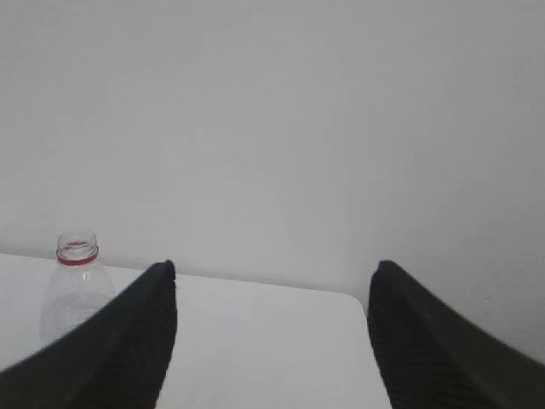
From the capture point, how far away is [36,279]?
0.637 metres

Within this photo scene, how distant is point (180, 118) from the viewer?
0.600 metres

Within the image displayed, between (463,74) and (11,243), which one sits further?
(11,243)

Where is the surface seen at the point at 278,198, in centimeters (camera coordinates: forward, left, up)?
(64.7, -0.6, -1.4)

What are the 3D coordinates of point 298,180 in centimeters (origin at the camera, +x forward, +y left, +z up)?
(63.3, -3.7, 1.4)

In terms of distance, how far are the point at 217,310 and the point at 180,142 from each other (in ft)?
0.834

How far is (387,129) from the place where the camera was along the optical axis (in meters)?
0.597

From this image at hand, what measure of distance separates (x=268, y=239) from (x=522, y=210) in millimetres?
390

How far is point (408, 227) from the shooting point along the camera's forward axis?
65.8 centimetres

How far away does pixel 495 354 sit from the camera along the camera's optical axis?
7.4 centimetres

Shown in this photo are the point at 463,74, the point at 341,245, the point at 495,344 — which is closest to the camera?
the point at 495,344

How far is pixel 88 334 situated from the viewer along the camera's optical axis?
0.261 feet

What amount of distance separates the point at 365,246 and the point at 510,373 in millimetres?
623

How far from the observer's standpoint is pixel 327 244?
0.678 m

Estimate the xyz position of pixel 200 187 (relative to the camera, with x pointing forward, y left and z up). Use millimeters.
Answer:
(643, 114, 2)

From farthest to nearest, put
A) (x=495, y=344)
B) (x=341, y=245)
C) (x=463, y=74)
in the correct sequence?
(x=341, y=245)
(x=463, y=74)
(x=495, y=344)

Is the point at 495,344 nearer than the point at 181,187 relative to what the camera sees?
Yes

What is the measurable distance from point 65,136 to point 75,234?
31.5 cm

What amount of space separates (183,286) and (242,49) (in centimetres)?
37.0

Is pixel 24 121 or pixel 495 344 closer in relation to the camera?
pixel 495 344

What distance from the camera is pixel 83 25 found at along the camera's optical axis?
549 mm

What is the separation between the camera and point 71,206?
0.664 metres

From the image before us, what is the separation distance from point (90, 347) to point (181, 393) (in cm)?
46.2
